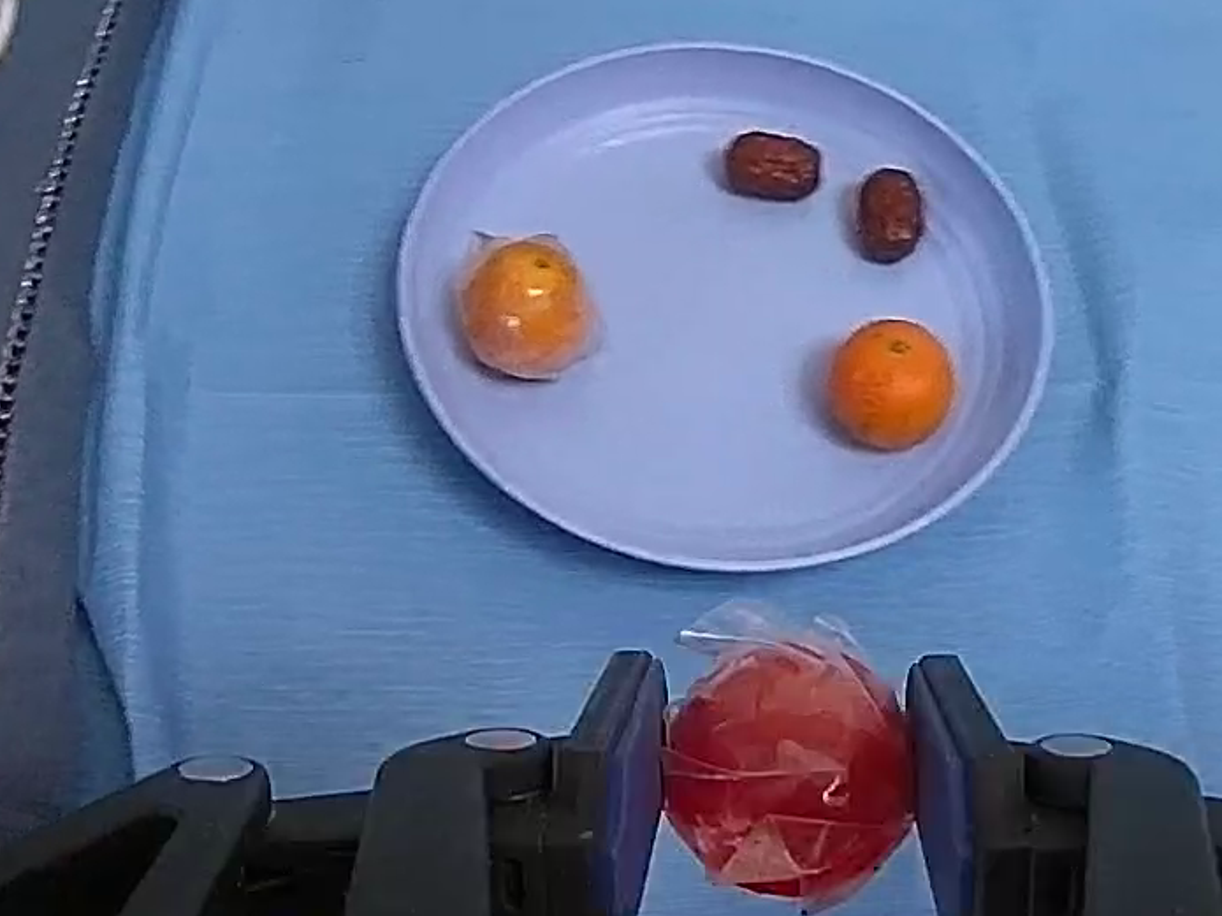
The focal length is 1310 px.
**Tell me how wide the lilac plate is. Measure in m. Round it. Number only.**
0.20

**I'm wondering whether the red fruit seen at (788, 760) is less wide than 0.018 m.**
No

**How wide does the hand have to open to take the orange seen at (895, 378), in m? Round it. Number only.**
0.04

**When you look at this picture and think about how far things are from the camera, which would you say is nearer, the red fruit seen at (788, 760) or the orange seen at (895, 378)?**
red fruit

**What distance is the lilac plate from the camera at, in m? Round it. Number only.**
0.39

